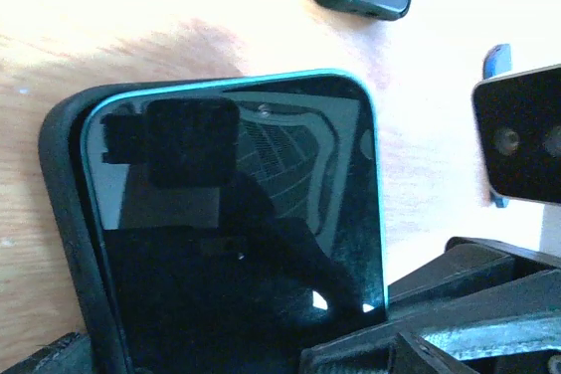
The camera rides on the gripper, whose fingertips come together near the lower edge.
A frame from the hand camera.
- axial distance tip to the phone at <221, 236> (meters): 0.008
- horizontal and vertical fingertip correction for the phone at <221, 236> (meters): left by 0.005 and up by 0.029
